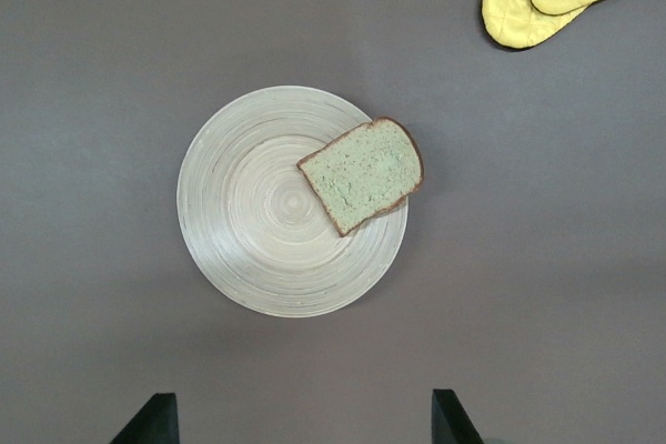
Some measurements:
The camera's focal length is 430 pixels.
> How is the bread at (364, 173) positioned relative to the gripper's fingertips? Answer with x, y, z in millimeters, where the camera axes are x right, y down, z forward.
(48, -141, 374)
